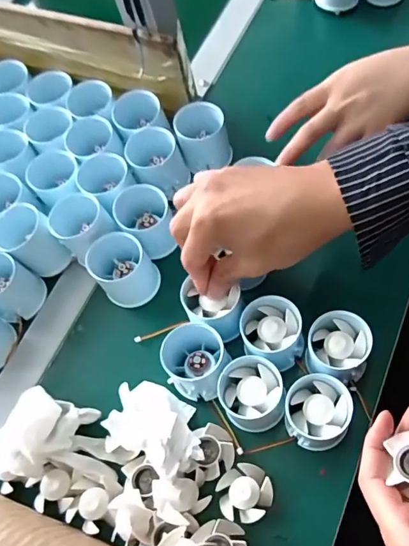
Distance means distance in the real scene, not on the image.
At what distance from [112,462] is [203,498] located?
8.6 cm

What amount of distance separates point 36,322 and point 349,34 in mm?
528

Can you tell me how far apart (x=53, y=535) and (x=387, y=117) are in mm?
425

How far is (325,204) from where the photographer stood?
0.980 ft

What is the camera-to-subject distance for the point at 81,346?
0.451 m

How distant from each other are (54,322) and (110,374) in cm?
8.9

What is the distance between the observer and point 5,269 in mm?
475

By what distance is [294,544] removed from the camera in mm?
316

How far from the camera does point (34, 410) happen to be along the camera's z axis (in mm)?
366

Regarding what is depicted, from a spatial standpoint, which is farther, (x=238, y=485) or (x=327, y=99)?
(x=327, y=99)

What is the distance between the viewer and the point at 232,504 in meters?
0.327

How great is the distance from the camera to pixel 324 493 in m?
0.333

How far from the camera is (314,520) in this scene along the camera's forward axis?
0.325 metres

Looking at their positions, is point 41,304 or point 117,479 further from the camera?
point 41,304

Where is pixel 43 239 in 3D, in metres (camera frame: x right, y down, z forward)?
(-0.150, -0.025, 0.467)

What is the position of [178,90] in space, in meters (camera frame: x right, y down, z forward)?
(-0.020, -0.185, 0.507)

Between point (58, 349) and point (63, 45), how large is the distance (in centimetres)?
32.5

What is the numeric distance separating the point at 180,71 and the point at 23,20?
0.596ft

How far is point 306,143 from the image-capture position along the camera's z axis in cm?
40.0

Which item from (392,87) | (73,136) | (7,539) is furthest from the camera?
(73,136)

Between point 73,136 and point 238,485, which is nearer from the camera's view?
point 238,485

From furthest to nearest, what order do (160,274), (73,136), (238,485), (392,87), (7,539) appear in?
(73,136) > (160,274) > (392,87) > (238,485) > (7,539)

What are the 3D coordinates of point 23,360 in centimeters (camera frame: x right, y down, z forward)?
(-17.1, 9.1, 45.4)
